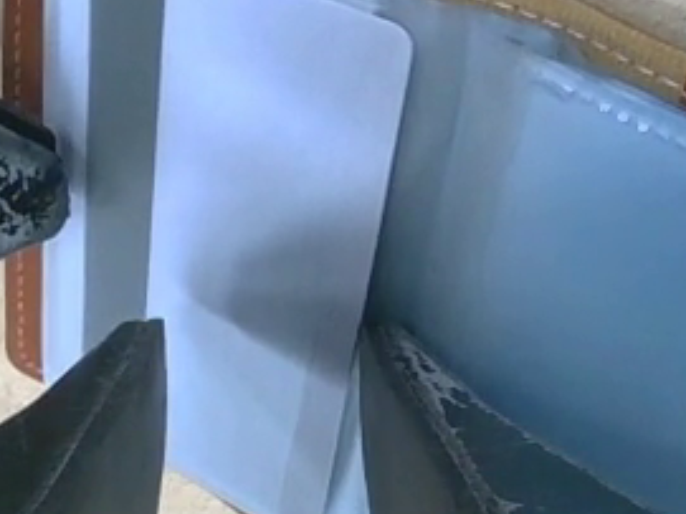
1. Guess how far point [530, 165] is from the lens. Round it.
12 cm.
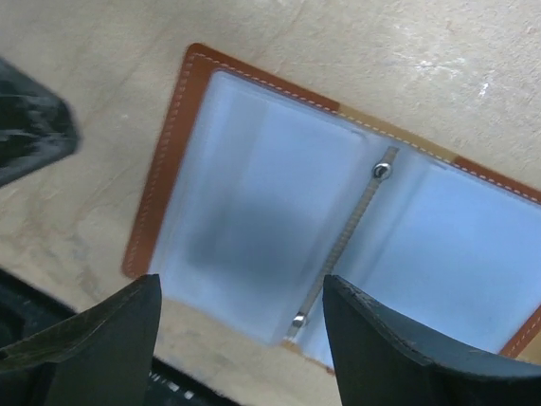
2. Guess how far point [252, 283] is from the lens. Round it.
17 cm.
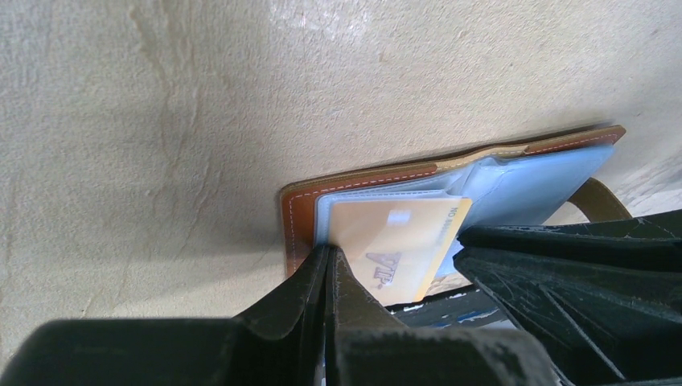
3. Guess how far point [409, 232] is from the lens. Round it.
15 cm.
